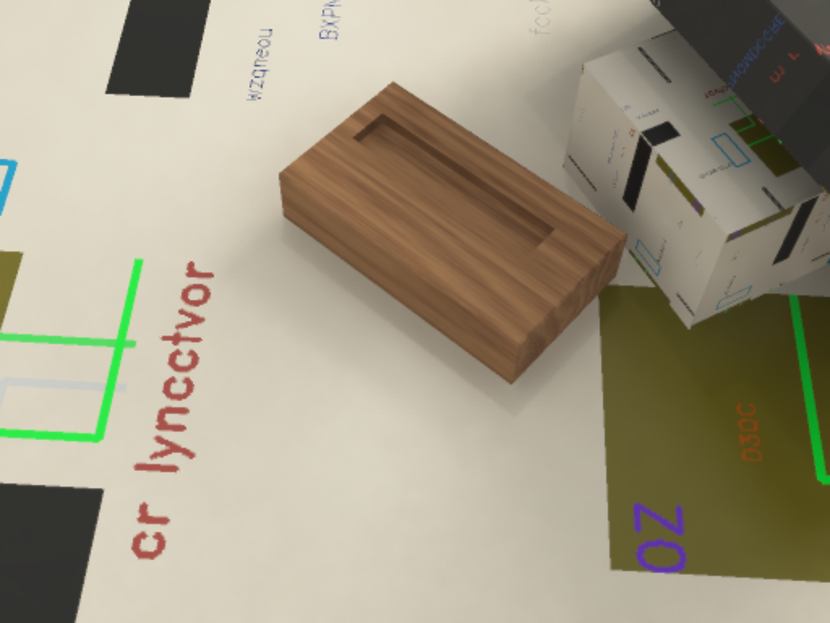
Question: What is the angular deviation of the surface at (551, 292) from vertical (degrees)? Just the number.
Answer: 90

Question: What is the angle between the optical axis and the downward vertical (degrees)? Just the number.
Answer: 34

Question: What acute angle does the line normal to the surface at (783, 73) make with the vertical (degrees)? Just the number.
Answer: 61

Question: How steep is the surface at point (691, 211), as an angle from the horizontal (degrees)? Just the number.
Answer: 90

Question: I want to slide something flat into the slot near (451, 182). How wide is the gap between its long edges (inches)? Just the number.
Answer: 0.5

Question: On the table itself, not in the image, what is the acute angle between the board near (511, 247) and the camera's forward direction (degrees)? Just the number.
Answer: 51

